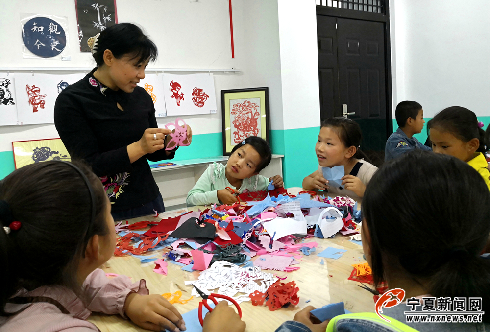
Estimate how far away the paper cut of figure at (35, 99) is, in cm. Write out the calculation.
Edge pixels: (33, 85), (38, 111)
Real size ≈ 22.9 cm
Apparent size = √((38 - 33)² + (111 - 85)²) = 26 px
Focal length ≈ 360 px
Distance = focal length · real size / apparent size = 360 · 22.9 / 26 = 317.1 cm
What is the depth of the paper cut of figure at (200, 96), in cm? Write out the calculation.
Edge pixels: (192, 88), (208, 98)
Real size ≈ 19.6 cm
Apparent size = √((208 - 192)² + (98 - 88)²) = 19 px
Distance = focal length · real size / apparent size = 360 · 19.6 / 19 = 371.4 cm
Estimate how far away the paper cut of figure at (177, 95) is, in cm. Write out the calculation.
Edge pixels: (176, 82), (178, 106)
Real size ≈ 25.5 cm
Apparent size = √((178 - 176)² + (106 - 82)²) = 24 px
Distance = focal length · real size / apparent size = 360 · 25.5 / 24 = 382.5 cm
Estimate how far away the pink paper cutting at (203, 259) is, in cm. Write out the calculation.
Edge pixels: (191, 254), (213, 254)
Real size ≈ 6.5 cm
Apparent size = 213 - 191 = 22 px
Distance = focal length · real size / apparent size = 360 · 6.5 / 22 = 106.4 cm
